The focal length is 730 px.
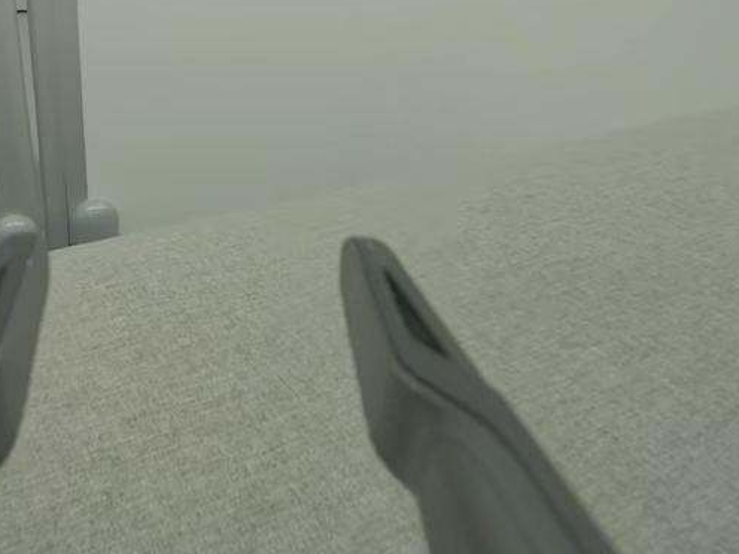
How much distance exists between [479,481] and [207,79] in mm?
555

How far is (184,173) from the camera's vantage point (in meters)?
0.614

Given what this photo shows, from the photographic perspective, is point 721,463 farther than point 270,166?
No

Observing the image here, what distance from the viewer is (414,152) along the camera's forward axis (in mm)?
760

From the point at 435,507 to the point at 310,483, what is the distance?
0.113 meters

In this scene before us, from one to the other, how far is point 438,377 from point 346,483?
114mm

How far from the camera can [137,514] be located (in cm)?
17.0

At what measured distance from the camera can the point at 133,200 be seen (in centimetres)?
59.7

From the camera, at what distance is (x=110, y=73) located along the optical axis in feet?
1.735

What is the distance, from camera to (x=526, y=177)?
39.6 centimetres

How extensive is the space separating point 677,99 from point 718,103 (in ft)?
0.281

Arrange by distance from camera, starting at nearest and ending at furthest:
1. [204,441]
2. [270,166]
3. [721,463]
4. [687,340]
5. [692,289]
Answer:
[204,441]
[721,463]
[687,340]
[692,289]
[270,166]

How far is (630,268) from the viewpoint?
1.018ft

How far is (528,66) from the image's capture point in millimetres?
794

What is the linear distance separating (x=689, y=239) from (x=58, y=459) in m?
0.270

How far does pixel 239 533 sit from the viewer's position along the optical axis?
0.563ft

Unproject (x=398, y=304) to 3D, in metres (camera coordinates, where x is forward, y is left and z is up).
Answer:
(0.098, -0.003, -0.003)

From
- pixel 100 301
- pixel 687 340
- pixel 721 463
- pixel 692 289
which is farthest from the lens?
pixel 692 289

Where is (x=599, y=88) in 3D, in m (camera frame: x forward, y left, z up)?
(0.876, -0.245, 0.209)

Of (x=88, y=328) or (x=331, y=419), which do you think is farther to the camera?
(x=88, y=328)

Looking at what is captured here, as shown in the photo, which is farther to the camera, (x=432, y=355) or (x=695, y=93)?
(x=695, y=93)

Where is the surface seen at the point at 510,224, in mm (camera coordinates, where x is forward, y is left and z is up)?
(340, -58, 23)

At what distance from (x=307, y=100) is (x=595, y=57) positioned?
1.169ft
